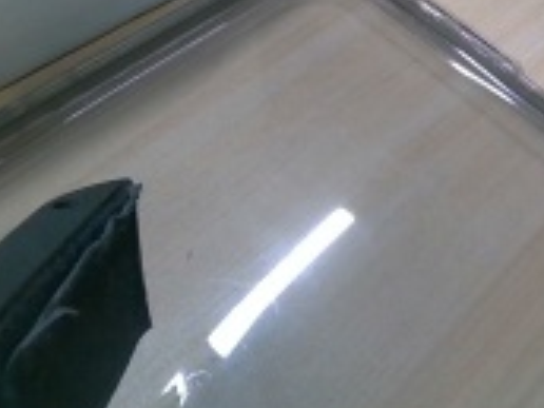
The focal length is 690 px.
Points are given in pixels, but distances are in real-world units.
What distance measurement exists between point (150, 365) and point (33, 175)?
5.2 centimetres

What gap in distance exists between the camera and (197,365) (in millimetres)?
144

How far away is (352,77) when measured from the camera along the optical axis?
7.31 inches

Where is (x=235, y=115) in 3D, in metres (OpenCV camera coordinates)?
(-0.009, -0.023, 0.176)

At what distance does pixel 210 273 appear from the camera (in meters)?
0.154

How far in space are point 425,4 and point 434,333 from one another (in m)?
0.103

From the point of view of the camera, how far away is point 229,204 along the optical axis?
0.163 metres

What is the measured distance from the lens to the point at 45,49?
17.0 centimetres

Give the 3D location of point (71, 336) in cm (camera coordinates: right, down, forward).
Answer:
(-2.2, 1.5, 7.9)

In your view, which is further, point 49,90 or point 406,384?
point 49,90

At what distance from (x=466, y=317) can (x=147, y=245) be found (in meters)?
0.074

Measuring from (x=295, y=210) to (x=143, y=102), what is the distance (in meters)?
0.047

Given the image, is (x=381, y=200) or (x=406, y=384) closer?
(x=406, y=384)

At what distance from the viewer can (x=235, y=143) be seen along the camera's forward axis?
0.564 ft

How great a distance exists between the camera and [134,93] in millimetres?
176

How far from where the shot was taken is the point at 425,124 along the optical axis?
0.592ft

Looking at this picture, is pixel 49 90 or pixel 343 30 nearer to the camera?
pixel 49 90

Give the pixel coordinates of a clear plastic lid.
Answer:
[434, 55]
